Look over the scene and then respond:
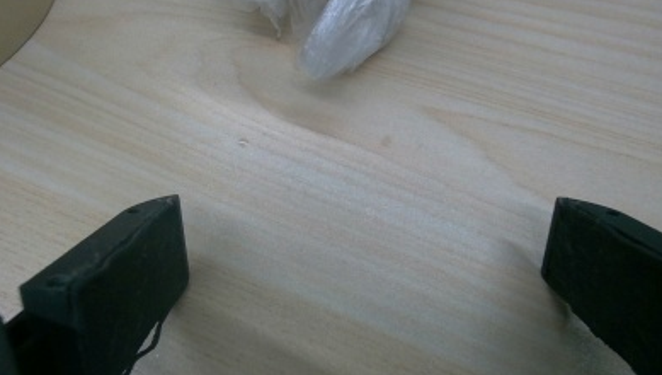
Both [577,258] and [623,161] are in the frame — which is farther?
[623,161]

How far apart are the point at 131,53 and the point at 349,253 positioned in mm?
107

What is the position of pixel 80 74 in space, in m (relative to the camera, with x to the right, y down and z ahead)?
(-0.088, -0.040, 0.128)

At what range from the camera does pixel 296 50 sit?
13.3cm

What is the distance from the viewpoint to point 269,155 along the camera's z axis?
11.3 centimetres

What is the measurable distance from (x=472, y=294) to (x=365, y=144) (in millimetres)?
52

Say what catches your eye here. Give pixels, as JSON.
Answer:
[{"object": "crumpled clear plastic wrap", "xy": [336, 9]}]

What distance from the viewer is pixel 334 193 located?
10.7 centimetres

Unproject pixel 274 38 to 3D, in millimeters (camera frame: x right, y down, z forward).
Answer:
(-21, -55, 136)

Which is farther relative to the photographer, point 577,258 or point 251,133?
point 251,133

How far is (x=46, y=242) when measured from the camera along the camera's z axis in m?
0.101

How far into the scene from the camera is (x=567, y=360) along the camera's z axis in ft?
0.287

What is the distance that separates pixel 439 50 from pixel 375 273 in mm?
85

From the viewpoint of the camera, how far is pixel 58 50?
0.133m

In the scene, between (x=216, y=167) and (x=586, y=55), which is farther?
(x=586, y=55)

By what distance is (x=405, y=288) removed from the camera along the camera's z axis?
0.095 meters

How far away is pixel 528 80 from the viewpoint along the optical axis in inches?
4.96

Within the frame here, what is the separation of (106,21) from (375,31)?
4.11 inches
